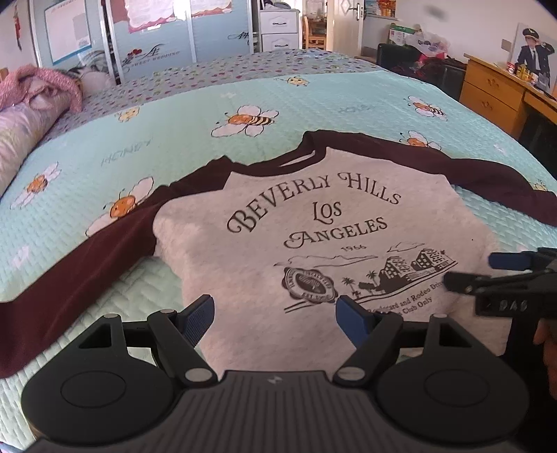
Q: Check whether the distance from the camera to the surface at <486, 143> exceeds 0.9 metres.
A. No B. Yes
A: A
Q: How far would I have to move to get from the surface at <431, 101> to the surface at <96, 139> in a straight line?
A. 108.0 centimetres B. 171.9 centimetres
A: A
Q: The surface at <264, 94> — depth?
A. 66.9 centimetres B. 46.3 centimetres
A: A
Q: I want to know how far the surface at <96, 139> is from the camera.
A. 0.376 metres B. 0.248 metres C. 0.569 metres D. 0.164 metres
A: C
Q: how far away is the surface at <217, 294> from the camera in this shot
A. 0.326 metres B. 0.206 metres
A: B
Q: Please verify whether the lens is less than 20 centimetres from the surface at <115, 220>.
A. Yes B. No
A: B
